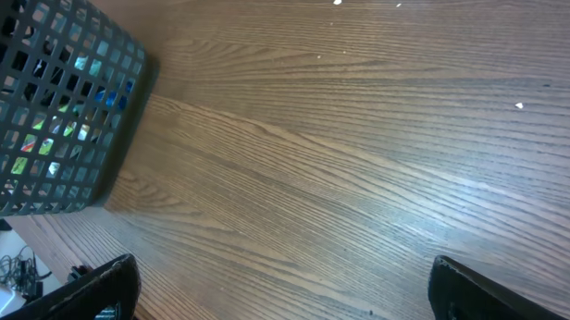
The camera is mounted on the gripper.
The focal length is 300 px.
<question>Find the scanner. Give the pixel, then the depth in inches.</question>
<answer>Not visible</answer>
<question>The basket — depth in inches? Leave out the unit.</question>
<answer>18.5</answer>
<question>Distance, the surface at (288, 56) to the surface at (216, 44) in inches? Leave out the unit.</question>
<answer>6.4</answer>
